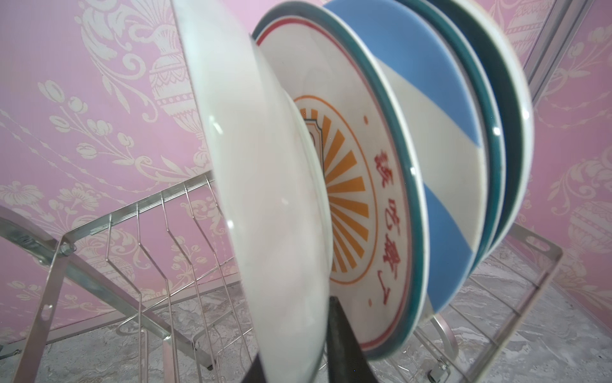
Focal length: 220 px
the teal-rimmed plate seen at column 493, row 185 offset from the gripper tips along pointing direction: 7 millimetres
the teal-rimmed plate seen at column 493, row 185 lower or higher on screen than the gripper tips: higher
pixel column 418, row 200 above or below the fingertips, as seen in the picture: above
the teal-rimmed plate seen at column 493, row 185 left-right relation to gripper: right
